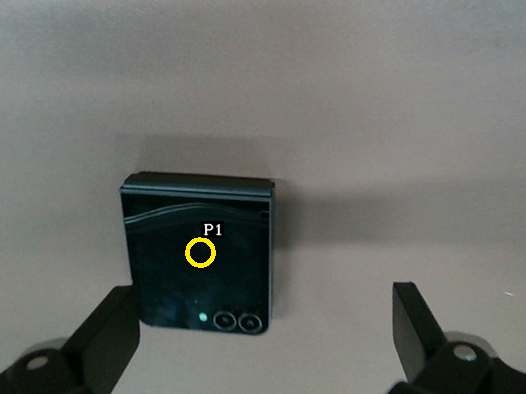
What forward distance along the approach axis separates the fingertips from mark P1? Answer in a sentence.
Depth-wise, along the approach, mark P1 lies in front of the fingers by 0.045 m.
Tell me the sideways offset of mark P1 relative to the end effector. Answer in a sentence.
With respect to the gripper tips, the lateral displacement of mark P1 is 0.034 m to the left.
